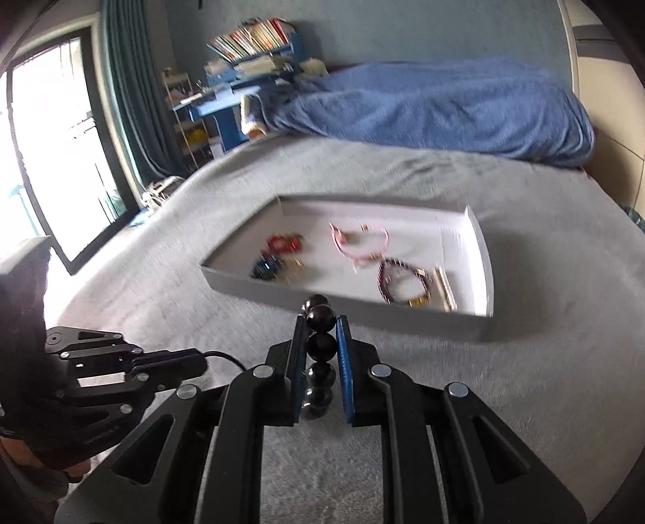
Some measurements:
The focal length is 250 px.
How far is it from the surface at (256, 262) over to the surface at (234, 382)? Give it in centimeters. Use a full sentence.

The actual distance between the surface at (256, 262) and the surface at (234, 382) is close to 22.9cm.

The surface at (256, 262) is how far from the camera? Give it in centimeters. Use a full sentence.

Along the camera's viewing axis, the surface at (256, 262) is 29.1cm out.

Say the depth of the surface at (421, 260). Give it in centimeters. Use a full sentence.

The z-distance from the camera to the surface at (421, 260) is 26.6cm.

